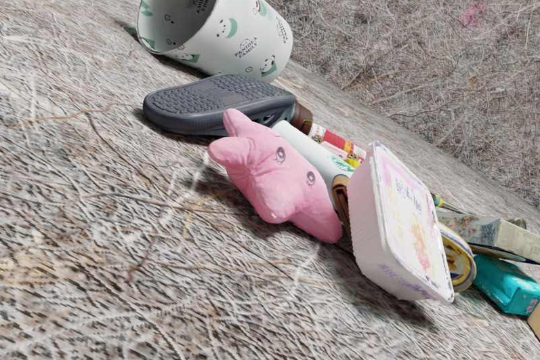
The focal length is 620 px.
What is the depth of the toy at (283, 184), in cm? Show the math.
Edge pixels: (223, 117), (341, 236)
Actual span ≈ 19.1 cm
Span in the image = √((341 − 223)² + (236 − 117)²) = 168 px
Distance = focal length × actual span ÷ span in the image = 620 × 19.1 ÷ 168 = 70.5 cm
